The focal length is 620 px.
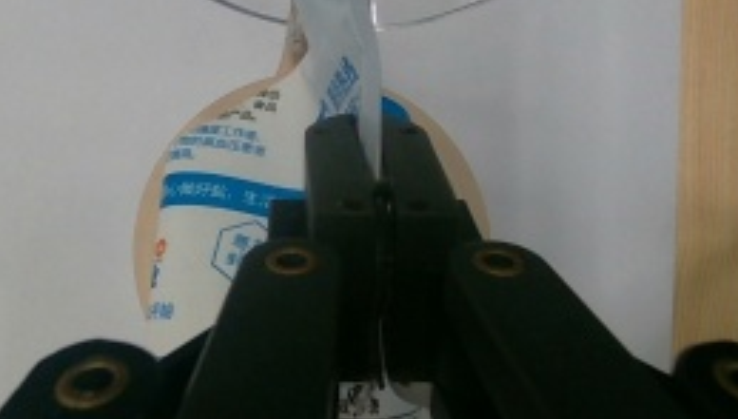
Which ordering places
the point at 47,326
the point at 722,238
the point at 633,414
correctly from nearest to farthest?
the point at 633,414 → the point at 47,326 → the point at 722,238

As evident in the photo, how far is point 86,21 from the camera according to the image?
0.741ft

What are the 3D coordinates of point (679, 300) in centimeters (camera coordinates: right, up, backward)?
(12.6, -3.7, -26.4)

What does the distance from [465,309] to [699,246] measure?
0.232 meters

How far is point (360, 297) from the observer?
0.088 metres

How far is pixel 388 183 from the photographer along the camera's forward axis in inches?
3.79

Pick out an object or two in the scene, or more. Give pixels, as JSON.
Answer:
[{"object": "pouch", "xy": [331, 78]}]

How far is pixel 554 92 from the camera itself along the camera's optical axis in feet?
0.831

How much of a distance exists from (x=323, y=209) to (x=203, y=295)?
56 millimetres

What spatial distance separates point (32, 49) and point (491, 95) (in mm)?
178

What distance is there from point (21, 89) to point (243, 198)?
0.140m

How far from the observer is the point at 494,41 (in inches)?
9.89

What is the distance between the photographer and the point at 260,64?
234mm

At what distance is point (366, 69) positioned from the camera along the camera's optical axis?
111mm

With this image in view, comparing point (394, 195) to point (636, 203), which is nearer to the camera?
point (394, 195)

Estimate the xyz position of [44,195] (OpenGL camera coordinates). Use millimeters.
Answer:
(-119, 5, -217)

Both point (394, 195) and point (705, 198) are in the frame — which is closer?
point (394, 195)

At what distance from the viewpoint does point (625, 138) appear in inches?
10.11
